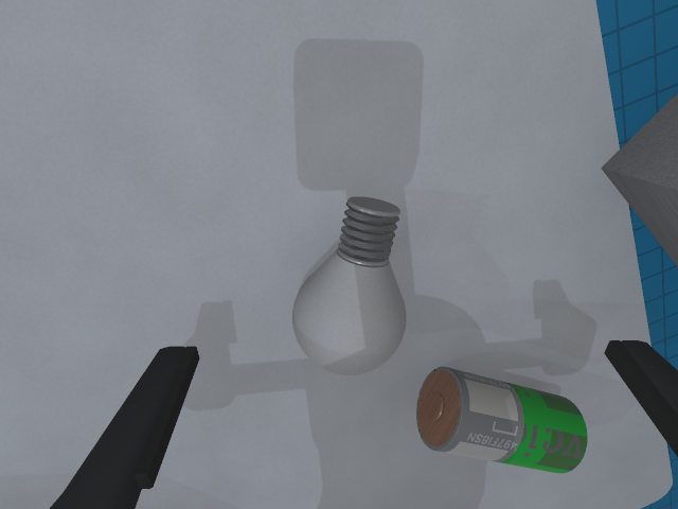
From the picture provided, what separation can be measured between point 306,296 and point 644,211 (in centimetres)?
10.7

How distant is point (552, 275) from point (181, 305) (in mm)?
118

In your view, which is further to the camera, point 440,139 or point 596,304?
point 596,304

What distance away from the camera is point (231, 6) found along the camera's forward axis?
9.8 cm

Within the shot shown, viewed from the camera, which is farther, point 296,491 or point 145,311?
point 296,491

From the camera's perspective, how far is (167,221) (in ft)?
0.376

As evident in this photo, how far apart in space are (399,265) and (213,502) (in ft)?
0.365

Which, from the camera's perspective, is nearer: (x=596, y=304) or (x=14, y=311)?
(x=14, y=311)

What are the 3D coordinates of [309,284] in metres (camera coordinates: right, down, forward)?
(-0.007, 0.008, 0.110)

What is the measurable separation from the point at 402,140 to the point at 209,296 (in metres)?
0.070

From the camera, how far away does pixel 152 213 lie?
4.45 inches

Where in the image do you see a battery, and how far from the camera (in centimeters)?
(499,421), 13.1 centimeters

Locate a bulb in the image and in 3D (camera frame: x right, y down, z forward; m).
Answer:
(354, 296), at (0.004, 0.010, 0.103)

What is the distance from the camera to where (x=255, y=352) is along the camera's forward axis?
13.5 centimetres

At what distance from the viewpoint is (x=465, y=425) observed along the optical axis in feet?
0.416

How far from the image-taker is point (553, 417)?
0.456 feet

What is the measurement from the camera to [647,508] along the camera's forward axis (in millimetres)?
204

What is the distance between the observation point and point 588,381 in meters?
0.164

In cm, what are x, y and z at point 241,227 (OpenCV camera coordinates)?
(-2.7, -0.7, 11.8)
